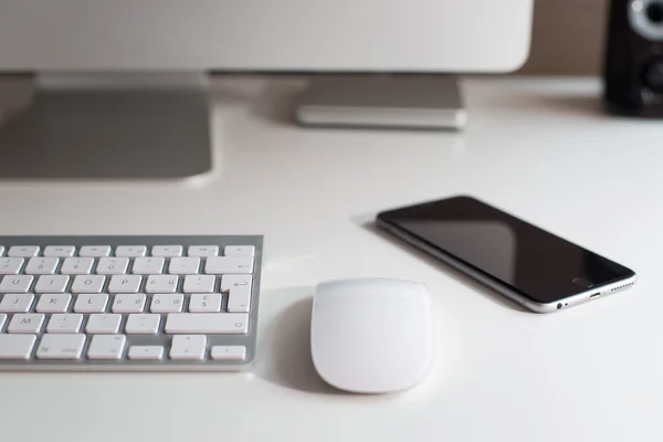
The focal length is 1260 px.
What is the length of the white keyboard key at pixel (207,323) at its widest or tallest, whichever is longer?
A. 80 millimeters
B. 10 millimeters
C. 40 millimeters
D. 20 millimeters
C
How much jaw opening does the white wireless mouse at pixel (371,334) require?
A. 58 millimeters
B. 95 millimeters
A
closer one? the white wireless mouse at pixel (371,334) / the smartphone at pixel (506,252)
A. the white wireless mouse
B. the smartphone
A
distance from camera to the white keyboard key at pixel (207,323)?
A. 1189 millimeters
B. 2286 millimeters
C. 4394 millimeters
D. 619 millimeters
D
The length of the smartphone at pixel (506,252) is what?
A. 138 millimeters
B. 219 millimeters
A
